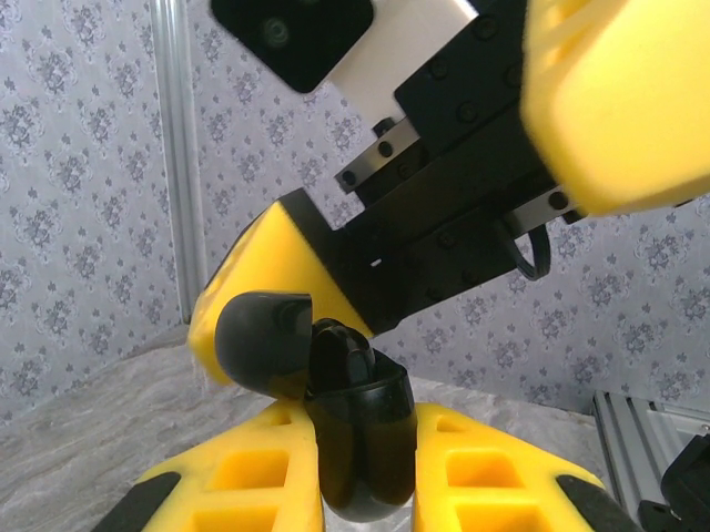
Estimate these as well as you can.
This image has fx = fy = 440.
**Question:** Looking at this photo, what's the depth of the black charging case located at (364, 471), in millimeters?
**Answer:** about 75 mm

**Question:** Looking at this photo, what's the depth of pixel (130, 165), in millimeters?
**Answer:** about 694 mm

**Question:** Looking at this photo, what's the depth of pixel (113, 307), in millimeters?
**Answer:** about 700 mm

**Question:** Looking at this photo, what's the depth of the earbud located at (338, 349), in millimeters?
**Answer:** about 79 mm

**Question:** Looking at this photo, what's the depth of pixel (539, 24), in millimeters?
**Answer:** about 67 mm

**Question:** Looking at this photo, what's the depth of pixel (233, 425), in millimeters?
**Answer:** about 560 mm

